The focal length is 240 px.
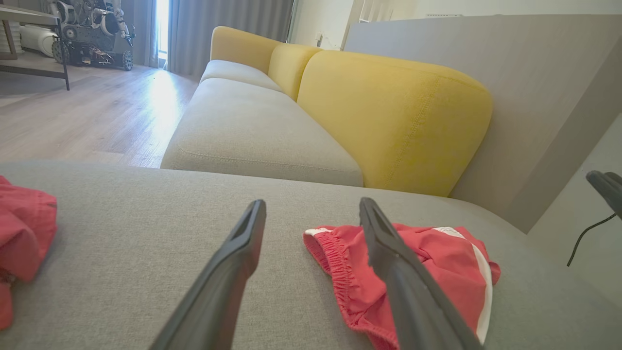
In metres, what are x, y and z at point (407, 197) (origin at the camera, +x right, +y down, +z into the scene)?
(0.222, 0.028, 0.546)

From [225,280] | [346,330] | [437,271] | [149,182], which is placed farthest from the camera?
[149,182]

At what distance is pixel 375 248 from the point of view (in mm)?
82

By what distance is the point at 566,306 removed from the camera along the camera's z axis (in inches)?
13.36

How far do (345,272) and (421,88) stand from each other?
60.2cm

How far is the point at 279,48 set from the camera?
7.358ft

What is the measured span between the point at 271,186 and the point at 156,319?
26.8cm

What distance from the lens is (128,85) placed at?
2.068 metres

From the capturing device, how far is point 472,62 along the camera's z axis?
0.815 metres

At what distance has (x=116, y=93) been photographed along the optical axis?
5.846 ft

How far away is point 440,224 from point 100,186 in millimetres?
557

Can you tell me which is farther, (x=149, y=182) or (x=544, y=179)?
(x=544, y=179)

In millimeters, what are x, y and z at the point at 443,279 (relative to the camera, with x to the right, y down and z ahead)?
(140, 99, 247)

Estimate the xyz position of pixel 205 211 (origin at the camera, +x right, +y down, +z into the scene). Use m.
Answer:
(-0.141, 0.034, 0.315)

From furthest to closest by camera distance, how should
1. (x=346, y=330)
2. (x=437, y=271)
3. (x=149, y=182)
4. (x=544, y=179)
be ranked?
1. (x=544, y=179)
2. (x=149, y=182)
3. (x=437, y=271)
4. (x=346, y=330)

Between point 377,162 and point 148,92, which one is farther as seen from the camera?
point 148,92

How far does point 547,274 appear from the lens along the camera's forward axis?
1.324ft

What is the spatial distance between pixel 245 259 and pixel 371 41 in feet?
5.404

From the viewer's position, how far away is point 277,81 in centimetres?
210.6

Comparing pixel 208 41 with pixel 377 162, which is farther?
pixel 208 41

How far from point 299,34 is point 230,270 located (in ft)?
10.465

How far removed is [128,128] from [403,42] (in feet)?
5.098

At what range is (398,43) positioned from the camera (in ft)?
3.886
